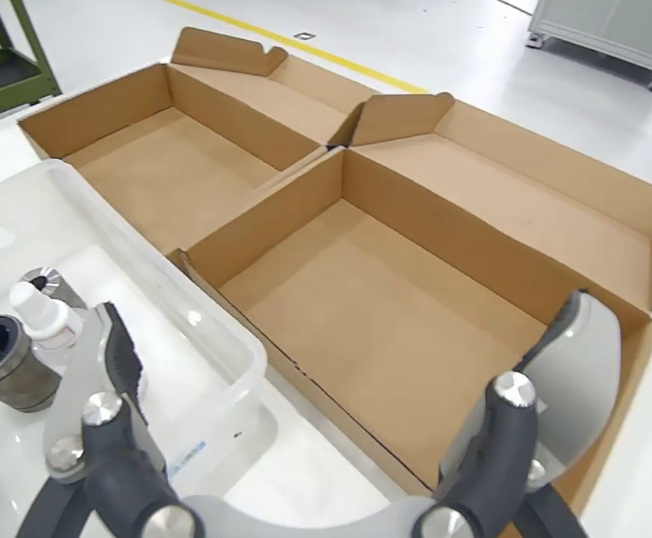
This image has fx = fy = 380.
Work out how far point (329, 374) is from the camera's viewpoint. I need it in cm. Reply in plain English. That's 31 centimetres.
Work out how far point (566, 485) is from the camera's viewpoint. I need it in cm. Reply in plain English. That's 22 centimetres.
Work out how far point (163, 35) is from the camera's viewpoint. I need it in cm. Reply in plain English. That's 221 centimetres.
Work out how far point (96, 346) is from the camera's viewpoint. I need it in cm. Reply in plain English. That's 9 centimetres.
